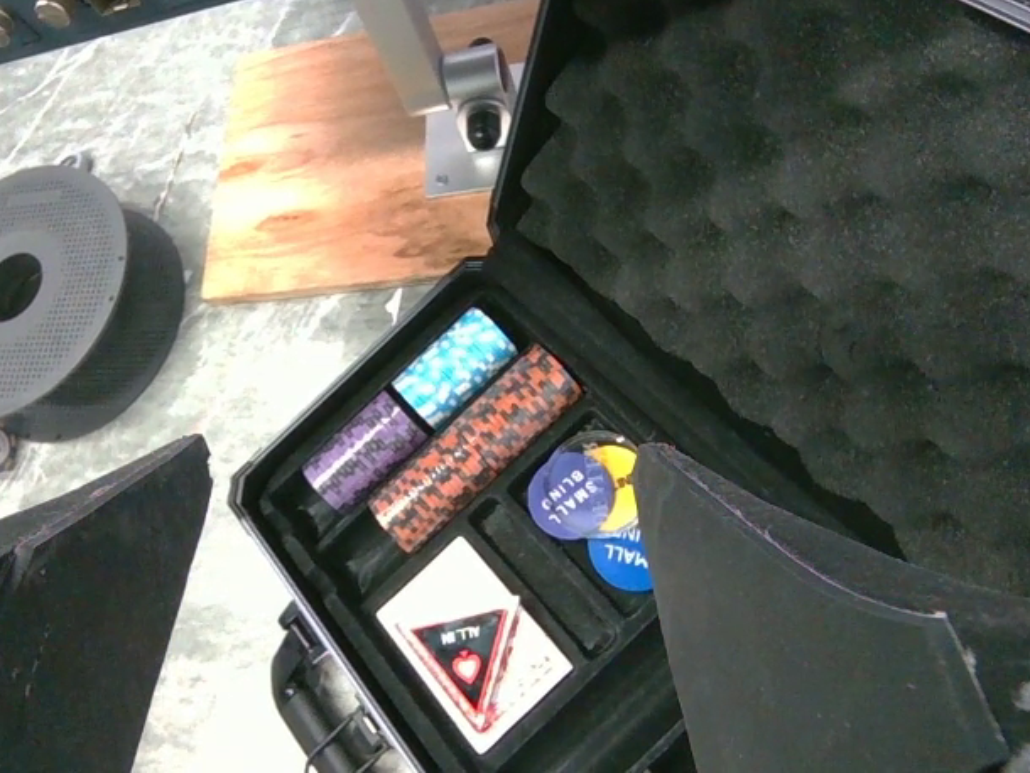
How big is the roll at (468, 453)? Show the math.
Real size ≈ 13.2 cm
Edge pixels: (387, 530), (561, 366)
Apparent size = √((561 - 387)² + (530 - 366)²) = 239 px
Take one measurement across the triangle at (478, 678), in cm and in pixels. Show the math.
Real size ≈ 5.2 cm
Edge pixels: (461, 618), (490, 720)
Apparent size = √((490 - 461)² + (720 - 618)²) = 106 px
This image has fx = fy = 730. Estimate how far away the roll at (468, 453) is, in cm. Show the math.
Depth = focal length × real size / apparent size = 730 × 13.2 / 239 = 40.3 cm
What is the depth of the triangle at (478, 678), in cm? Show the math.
Depth = focal length × real size / apparent size = 730 × 5.2 / 106 = 35.8 cm
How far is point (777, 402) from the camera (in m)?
0.342
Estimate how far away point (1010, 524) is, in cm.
28.2
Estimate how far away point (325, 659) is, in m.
0.428
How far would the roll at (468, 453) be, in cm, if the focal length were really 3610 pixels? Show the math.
Depth = focal length × real size / apparent size = 3610 × 13.2 / 239 = 199.4 cm
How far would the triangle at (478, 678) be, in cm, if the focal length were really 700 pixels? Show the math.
Depth = focal length × real size / apparent size = 700 × 5.2 / 106 = 34.3 cm
